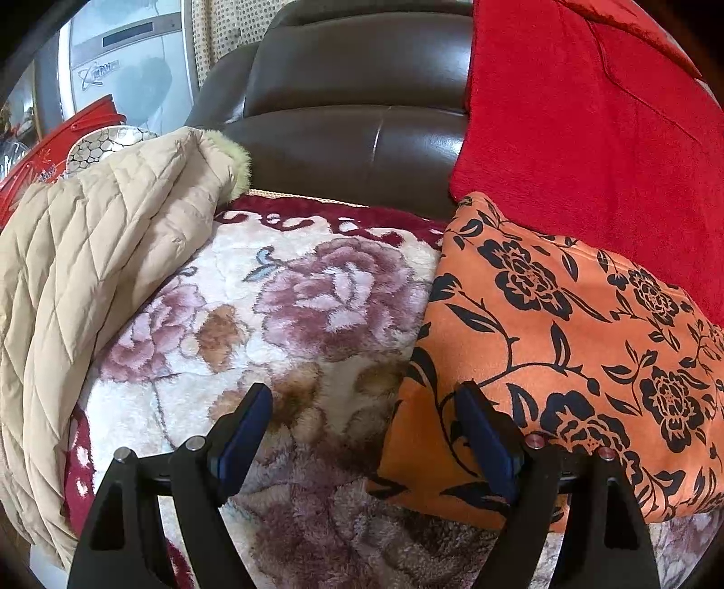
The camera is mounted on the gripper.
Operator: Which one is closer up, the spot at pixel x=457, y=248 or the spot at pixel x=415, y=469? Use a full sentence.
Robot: Checking the spot at pixel x=457, y=248 against the spot at pixel x=415, y=469, the one with less depth is the spot at pixel x=415, y=469.
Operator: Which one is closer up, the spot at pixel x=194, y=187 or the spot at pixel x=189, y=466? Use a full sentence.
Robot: Checking the spot at pixel x=194, y=187 against the spot at pixel x=189, y=466, the one with less depth is the spot at pixel x=189, y=466.
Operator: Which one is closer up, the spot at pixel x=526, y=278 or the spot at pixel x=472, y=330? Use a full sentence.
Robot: Checking the spot at pixel x=526, y=278 against the spot at pixel x=472, y=330, the one with less depth is the spot at pixel x=472, y=330.
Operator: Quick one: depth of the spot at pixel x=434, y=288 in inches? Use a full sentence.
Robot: The photo places the spot at pixel x=434, y=288 at a depth of 5.7 in.
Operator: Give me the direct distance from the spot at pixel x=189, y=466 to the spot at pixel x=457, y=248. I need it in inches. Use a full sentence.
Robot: The estimated distance from the spot at pixel x=457, y=248 to the spot at pixel x=189, y=466 is 6.7 in.
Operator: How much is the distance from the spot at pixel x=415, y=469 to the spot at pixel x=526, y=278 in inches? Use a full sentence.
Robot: The 3D distance between the spot at pixel x=415, y=469 and the spot at pixel x=526, y=278 comes to 5.2 in.
